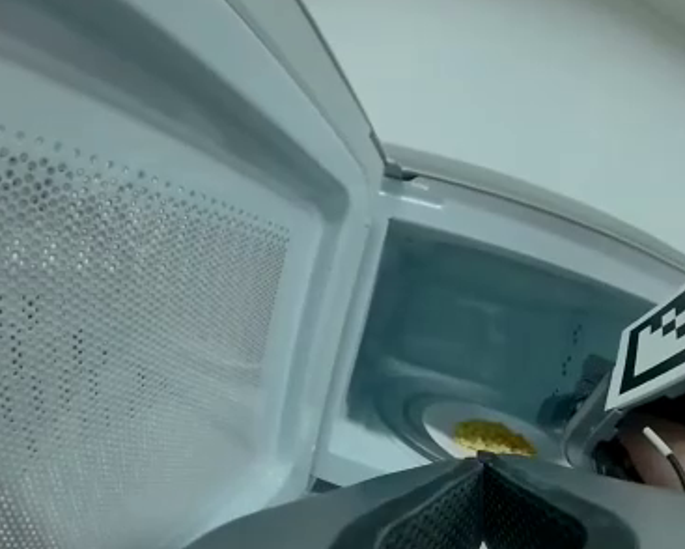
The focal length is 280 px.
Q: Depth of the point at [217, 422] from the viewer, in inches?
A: 4.0 inches.
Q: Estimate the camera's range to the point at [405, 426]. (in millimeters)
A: 251 millimeters.
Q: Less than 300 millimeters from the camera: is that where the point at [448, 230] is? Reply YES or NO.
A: YES.
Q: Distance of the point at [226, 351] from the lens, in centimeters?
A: 10.1 centimeters.
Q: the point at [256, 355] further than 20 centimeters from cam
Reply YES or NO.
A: NO.
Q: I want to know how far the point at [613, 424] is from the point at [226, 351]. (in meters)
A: 0.181 meters.
